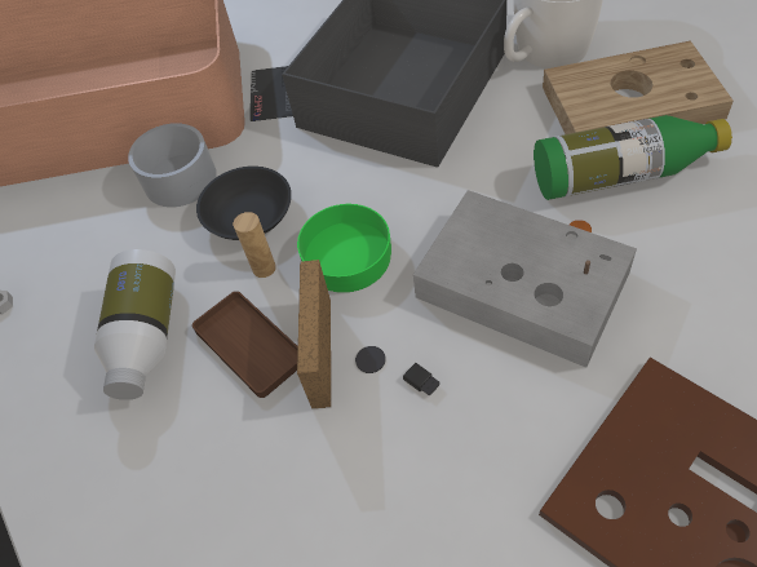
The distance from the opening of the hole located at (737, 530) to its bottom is 9mm.
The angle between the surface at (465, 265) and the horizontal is 0°.
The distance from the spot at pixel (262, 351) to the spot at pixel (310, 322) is 81mm.
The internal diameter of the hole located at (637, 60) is 17mm.
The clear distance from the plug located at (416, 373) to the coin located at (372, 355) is 22mm.
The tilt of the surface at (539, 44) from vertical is 6°.
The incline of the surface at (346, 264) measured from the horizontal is 0°.
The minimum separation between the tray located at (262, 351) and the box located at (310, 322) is 5mm.
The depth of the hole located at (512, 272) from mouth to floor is 22mm.
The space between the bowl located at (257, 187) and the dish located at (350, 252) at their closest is 25mm.
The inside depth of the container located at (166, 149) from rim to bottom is 40mm.
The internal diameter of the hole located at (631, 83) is 42mm.
